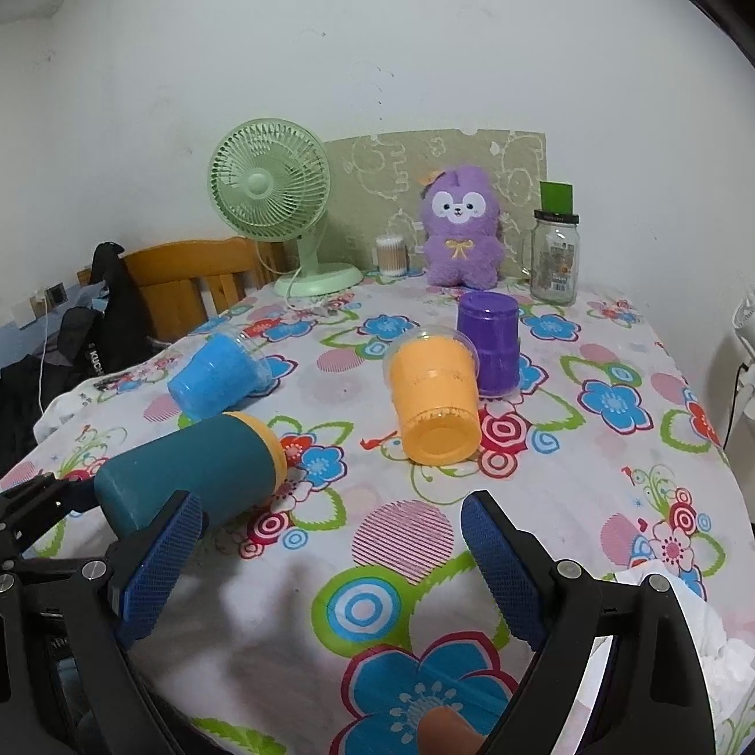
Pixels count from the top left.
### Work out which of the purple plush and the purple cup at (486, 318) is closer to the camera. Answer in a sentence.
That would be the purple cup.

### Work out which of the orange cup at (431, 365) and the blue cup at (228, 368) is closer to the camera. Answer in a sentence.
That would be the orange cup.

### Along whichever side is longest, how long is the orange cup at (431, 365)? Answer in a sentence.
It measures roughly 98 mm.

